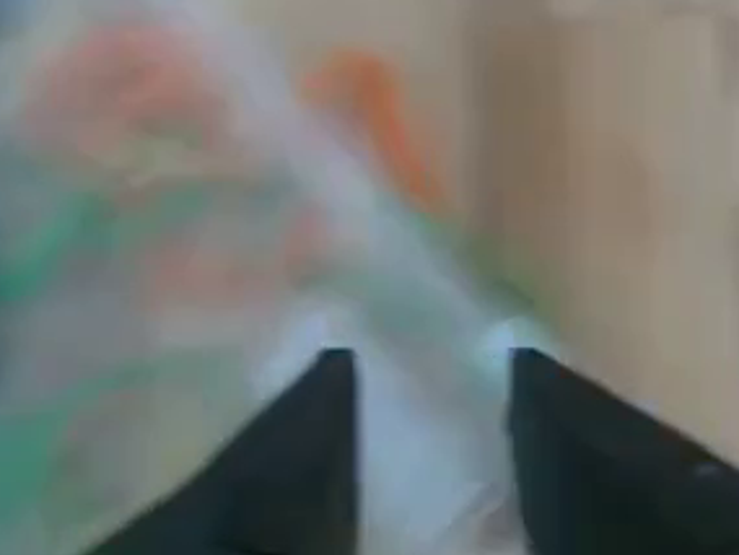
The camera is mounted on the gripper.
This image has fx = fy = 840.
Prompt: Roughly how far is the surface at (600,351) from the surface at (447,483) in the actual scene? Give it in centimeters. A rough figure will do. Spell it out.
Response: four centimetres

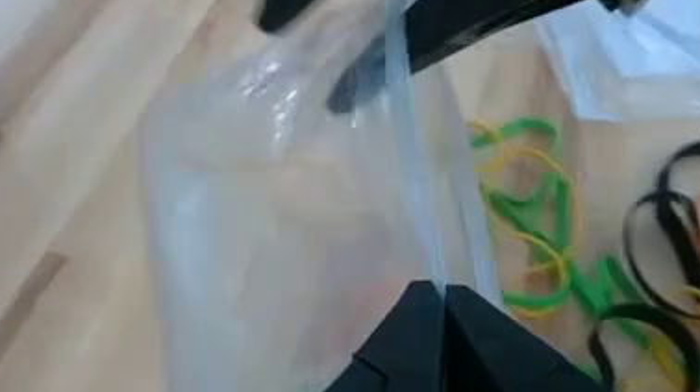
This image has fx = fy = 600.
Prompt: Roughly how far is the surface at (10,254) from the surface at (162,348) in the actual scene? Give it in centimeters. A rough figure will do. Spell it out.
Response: nine centimetres

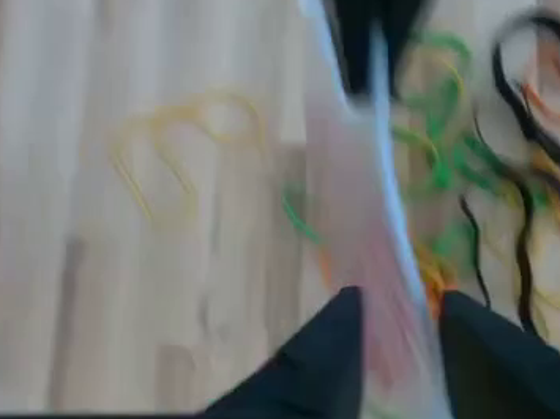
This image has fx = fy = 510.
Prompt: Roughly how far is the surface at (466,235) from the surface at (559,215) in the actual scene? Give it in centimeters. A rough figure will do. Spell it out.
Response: seven centimetres

